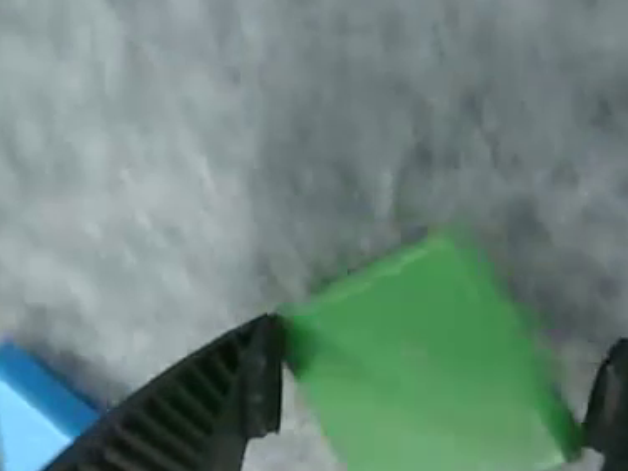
<question>Estimate how far the blue triangle @ column 32, row 408 lies from pixel column 553, row 207 in the physical scene.
1: 19.6 cm 2: 9.1 cm 3: 4.2 cm</question>
<answer>2</answer>
<question>What depth does the camera see pixel column 62, row 408 at?
1: 13.1 cm 2: 19.0 cm 3: 6.2 cm 4: 9.0 cm</question>
<answer>1</answer>
<question>Depth estimate for the green square @ column 430, row 373, please.
1: 5.4 cm 2: 8.1 cm 3: 12.0 cm 4: 17.7 cm</question>
<answer>3</answer>
<question>Estimate the distance between the camera and pixel column 97, row 69.
1: 24.8 cm 2: 11.4 cm 3: 5.2 cm</question>
<answer>2</answer>
